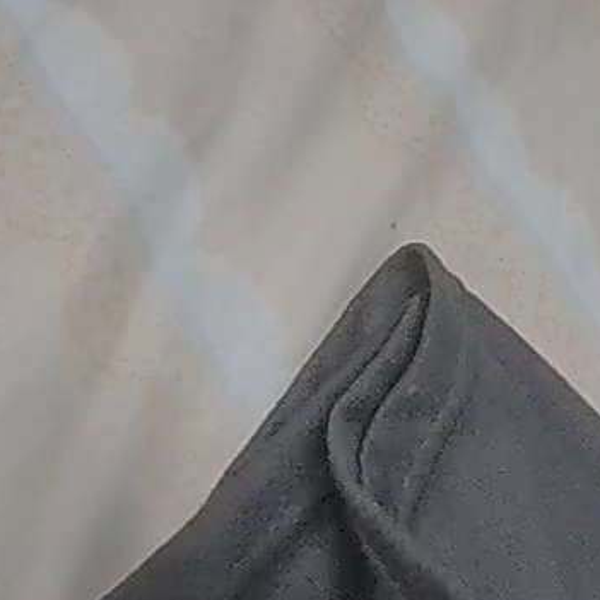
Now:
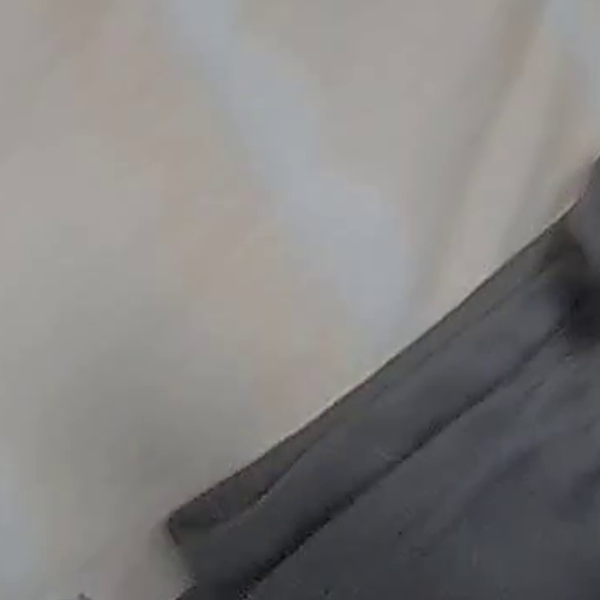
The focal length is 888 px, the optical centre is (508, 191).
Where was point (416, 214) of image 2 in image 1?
out of view
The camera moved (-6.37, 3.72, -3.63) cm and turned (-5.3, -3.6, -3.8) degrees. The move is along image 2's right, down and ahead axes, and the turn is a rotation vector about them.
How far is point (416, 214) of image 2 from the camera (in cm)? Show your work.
Same point in image 1: out of view, so can't triangulate
Estimated depth: about 16.4 cm
